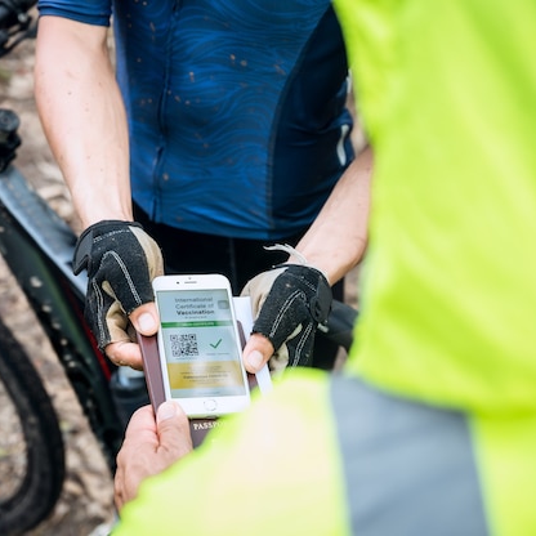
How far off is the black cycling glove at <116, 275> from whoever took this picture in cm? Reply in plain English.
Answer: Roughly 115.8 cm from the viewpoint.
What's the camera depth reading for the spot at <492, 291> in cm? Reply in plain English.
Answer: Roughly 72.0 cm.
Compared with the smartphone at <200, 344>, is the spot at <452, 362> closer to the camera? Return a boolean.
Answer: True
what's the real distance the smartphone at <200, 344> to the black cycling glove at <116, 275>
(in cm) Reply in plain English.
Answer: Looks like 10.6 cm.
In this image, is the spot at <455, 208> over 100 cm away from the camera? Return a boolean.
Answer: False
310 cm — is the spot at <284, 107> closer than that to the camera? Return a boolean.
Answer: True
What's the length of the vector from the spot at <455, 208> to the spot at <452, 362> in cm? Reply in plain English.
Answer: approx 9.6 cm
